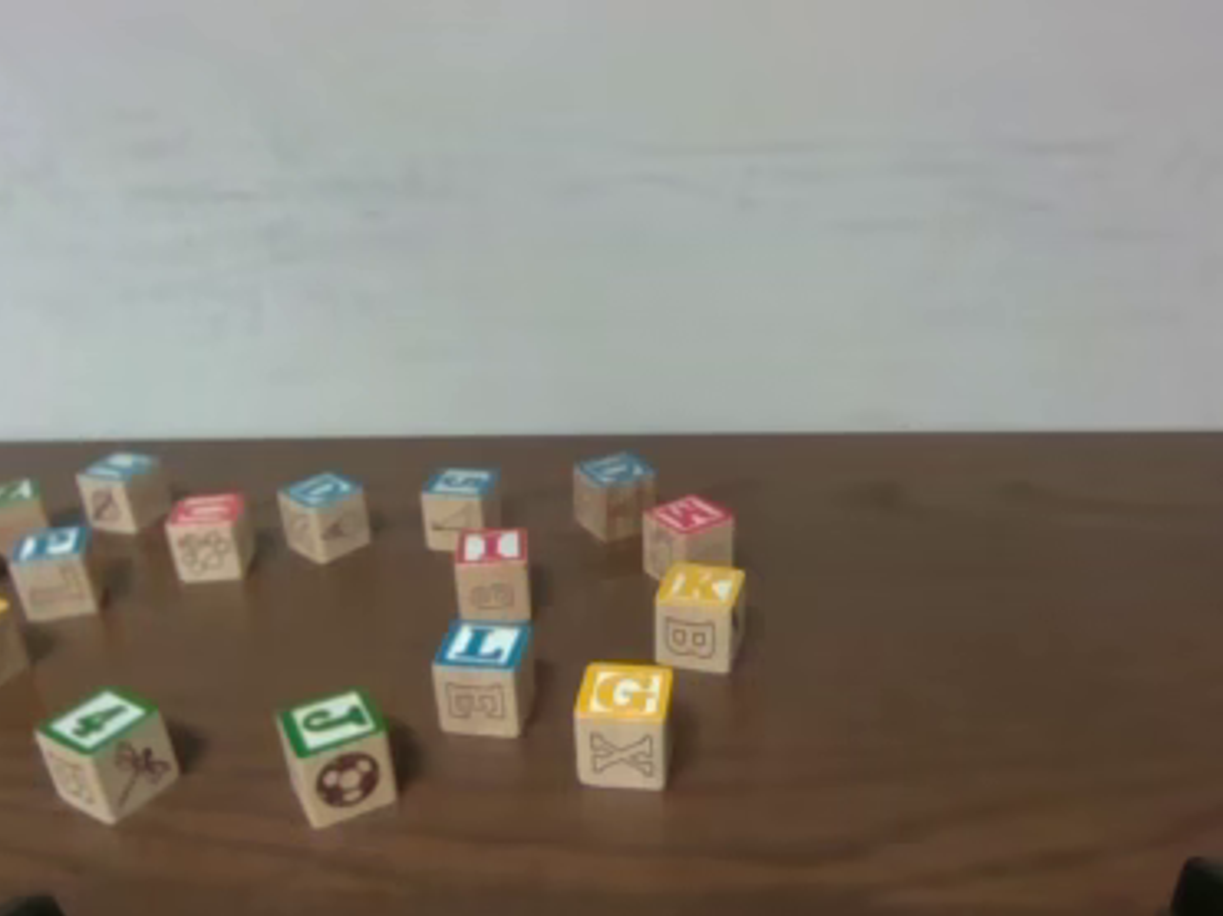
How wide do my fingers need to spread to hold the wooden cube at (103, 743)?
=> Around 0.040 m
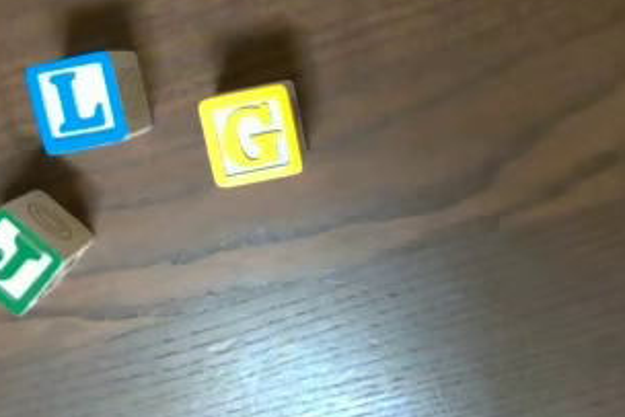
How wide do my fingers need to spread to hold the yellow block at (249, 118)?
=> Around 0.031 m
